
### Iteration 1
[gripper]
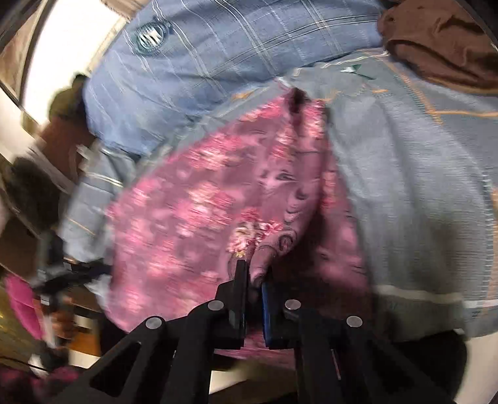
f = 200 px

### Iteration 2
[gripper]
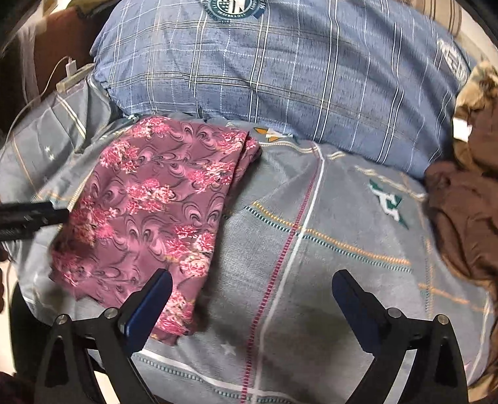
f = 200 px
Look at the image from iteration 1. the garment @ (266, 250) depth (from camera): 12.1 cm
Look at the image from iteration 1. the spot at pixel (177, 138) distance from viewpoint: 51.2 cm
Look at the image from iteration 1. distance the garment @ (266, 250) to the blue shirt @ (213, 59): 48.8 cm
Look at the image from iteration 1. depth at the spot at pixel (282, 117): 19.2 cm
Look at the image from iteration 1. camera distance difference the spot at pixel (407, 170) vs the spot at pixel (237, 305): 3.8 cm
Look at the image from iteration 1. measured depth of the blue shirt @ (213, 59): 40.6 cm
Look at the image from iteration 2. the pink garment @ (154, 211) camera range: 20.3 cm
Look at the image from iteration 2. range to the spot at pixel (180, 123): 28.5 cm
